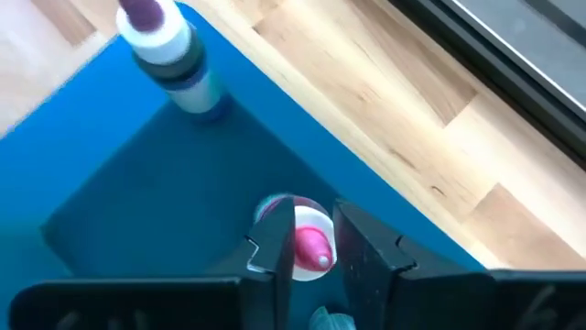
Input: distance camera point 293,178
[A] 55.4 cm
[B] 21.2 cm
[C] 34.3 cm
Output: [B]
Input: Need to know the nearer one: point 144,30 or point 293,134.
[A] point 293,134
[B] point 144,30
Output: [B]
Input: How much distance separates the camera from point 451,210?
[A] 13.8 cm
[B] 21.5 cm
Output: [B]
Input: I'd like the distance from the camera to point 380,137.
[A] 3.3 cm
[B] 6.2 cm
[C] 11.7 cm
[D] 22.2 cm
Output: [D]
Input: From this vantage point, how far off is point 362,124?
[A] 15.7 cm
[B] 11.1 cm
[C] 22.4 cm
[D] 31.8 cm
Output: [C]
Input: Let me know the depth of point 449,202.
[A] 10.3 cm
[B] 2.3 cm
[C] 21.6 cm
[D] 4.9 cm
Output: [C]
